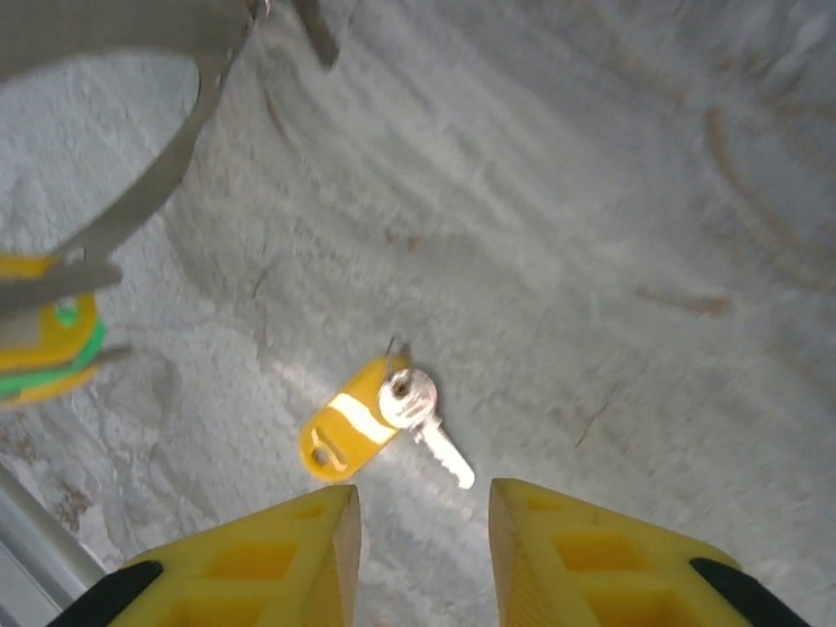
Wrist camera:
The separation between the fingertips and the key at column 410, row 399 measures 6.1 cm.
Compared with the fingertips, the yellow tag at column 342, row 435 sits off to the side by 2.5 cm left.
